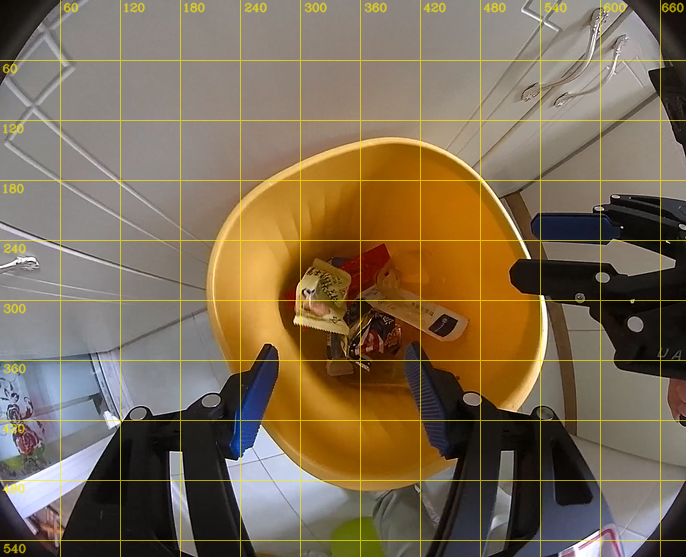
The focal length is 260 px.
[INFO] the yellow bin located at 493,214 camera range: 17.0 cm.
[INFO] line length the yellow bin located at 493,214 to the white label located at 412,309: 15.9 cm.
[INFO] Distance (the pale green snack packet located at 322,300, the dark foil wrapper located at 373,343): 7.9 cm.
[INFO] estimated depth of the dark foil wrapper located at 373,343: 30.3 cm.
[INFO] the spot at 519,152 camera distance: 30.3 cm.
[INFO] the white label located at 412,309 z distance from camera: 30.2 cm.
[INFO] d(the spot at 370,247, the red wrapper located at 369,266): 2.7 cm.
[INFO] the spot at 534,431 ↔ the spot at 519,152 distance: 41.2 cm.
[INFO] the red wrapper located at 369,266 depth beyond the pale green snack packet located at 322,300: 5.1 cm.
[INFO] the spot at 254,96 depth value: 10.1 cm.
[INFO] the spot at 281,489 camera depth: 55.9 cm.
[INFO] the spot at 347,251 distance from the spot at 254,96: 26.4 cm.
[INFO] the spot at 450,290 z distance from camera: 27.2 cm.
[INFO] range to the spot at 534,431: 5.3 cm.
